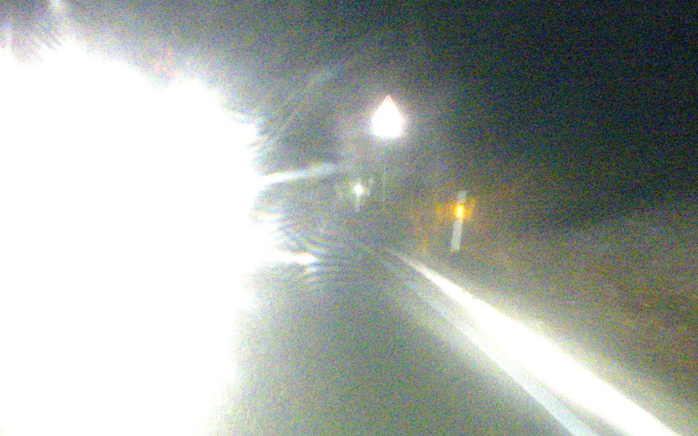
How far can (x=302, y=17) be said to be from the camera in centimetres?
5301

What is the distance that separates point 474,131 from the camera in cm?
6392

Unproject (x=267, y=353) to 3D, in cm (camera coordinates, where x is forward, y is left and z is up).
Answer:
(1601, 67, -111)

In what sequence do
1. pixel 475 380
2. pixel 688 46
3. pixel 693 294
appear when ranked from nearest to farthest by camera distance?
pixel 475 380
pixel 693 294
pixel 688 46

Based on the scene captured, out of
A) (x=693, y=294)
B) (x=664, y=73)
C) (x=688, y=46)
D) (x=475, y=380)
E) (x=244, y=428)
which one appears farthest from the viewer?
(x=664, y=73)

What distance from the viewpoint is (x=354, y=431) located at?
37.8 ft

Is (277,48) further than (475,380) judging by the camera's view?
Yes

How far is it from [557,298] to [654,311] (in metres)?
2.98

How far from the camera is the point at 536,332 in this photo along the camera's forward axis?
55.2 feet

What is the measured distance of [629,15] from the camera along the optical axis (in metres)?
50.2

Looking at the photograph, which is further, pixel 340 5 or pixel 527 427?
pixel 340 5

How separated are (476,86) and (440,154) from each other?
2.10 m

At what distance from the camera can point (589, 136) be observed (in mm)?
52975

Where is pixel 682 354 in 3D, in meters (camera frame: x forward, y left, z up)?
(14.73, -2.51, -1.03)

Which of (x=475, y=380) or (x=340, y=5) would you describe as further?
(x=340, y=5)

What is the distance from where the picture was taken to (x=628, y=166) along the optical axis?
166 feet

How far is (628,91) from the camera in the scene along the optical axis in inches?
2013

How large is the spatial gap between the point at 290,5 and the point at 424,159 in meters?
5.54

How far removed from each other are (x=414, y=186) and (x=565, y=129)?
14.4 ft

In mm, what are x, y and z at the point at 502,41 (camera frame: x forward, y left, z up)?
(52924, -4157, 4761)

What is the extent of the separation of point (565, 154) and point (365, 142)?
5.46 m

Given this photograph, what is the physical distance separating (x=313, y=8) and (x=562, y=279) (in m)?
30.8

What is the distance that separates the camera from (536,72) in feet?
173
